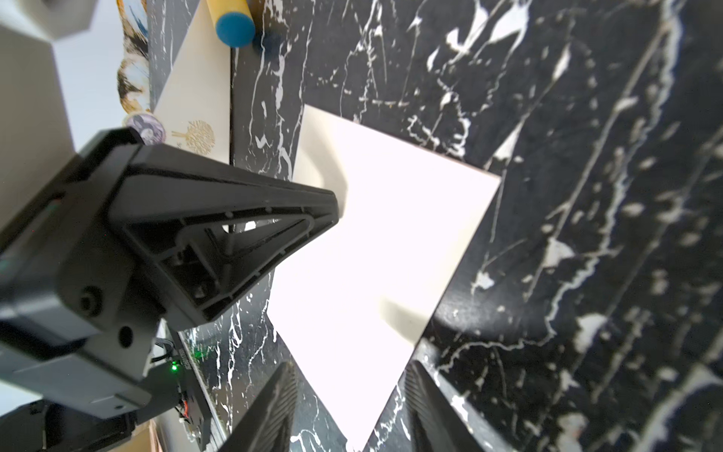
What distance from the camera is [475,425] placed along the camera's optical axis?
0.092 meters

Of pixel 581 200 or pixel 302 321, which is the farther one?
pixel 302 321

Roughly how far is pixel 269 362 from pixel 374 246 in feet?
0.473

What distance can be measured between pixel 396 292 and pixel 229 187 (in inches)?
3.08

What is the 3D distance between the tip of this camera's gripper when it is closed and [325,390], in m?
0.071

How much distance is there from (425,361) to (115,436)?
41.1cm

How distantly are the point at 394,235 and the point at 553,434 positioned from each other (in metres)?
0.077

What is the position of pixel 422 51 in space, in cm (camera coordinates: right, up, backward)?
(2.7, 6.2, -9.5)

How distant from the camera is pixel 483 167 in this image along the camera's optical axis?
8.3cm

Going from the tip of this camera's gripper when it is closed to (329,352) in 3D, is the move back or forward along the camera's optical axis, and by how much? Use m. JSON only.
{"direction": "forward", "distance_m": 0.051}

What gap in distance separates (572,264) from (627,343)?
2.1cm

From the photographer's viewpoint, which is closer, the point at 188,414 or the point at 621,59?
the point at 621,59

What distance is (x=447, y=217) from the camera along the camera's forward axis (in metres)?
0.093

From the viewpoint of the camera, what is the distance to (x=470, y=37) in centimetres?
8.3

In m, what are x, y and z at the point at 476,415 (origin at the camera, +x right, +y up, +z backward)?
(0.046, -0.063, -0.091)

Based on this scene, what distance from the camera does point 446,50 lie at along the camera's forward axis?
0.089m

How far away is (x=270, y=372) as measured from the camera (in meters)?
0.200

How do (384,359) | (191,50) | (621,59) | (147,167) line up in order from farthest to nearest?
(191,50) > (384,359) > (147,167) > (621,59)

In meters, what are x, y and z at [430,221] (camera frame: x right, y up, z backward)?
(0.031, 0.003, -0.098)

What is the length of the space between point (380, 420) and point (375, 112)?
13.6cm

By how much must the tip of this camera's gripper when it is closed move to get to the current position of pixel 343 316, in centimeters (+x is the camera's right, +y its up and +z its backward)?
(-0.5, 0.7, -4.1)

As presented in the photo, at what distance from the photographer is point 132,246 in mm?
79

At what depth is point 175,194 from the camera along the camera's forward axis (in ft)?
0.279

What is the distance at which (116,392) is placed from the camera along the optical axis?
0.268 feet

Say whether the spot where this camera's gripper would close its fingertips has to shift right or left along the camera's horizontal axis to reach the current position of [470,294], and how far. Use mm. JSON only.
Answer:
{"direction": "right", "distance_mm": 42}

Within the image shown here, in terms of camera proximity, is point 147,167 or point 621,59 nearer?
point 621,59

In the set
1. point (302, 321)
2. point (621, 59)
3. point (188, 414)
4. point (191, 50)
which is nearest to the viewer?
point (621, 59)
